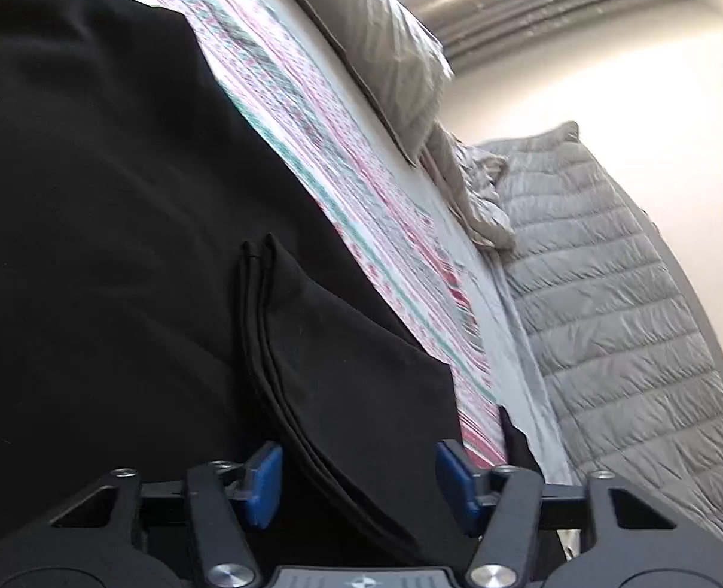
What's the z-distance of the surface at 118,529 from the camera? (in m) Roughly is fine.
0.07m.
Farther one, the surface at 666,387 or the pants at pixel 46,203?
The surface at 666,387.
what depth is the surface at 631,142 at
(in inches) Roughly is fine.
64in.
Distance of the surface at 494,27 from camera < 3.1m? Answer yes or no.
Yes.
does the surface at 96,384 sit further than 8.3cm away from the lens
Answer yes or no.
Yes.
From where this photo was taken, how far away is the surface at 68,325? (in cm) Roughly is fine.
11cm.
